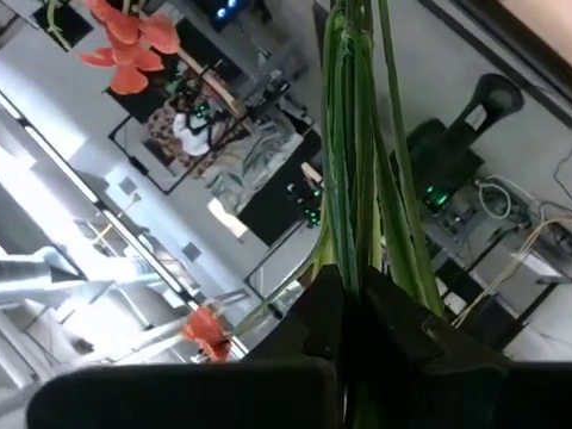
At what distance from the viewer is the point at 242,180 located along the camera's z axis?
440.0cm

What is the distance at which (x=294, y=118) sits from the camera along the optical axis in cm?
483.9

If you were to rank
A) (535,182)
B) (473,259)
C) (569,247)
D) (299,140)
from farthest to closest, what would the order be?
(299,140), (473,259), (569,247), (535,182)

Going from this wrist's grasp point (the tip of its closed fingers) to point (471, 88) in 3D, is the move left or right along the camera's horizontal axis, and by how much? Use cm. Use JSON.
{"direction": "right", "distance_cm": 98.6}

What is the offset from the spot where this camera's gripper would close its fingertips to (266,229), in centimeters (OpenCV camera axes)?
(-21.9, 13.9, 404.2)

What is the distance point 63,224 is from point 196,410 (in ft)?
14.585

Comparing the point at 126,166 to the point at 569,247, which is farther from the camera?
the point at 126,166

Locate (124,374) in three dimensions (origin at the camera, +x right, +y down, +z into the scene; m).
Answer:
(-0.015, 0.015, 0.037)

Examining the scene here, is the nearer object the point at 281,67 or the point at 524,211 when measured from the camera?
the point at 524,211

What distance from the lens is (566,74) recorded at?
1.148 feet

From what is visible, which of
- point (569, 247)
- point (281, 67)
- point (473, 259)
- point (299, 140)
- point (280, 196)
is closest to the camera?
point (569, 247)

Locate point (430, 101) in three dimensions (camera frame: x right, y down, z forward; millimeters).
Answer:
(954, -741, 2477)

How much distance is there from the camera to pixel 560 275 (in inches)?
105.19

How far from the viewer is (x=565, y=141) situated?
173.9cm

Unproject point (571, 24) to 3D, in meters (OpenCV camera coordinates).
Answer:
(0.249, -0.166, 0.317)

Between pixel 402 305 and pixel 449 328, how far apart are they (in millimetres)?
12

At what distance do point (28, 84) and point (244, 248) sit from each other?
2947 mm

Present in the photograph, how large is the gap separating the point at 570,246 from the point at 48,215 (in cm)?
440.5

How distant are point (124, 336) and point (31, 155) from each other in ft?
6.946

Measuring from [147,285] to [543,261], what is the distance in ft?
12.325

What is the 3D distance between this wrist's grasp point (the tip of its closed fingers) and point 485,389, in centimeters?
7.2

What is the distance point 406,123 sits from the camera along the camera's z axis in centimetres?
303.2

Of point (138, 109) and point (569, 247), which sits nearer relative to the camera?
point (569, 247)

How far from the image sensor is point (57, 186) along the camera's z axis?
4169 millimetres

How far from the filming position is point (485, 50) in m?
1.713

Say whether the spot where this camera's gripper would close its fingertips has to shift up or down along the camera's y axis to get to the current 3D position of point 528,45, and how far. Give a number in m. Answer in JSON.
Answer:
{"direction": "up", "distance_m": 0.185}

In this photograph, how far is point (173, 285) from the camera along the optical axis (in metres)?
4.185
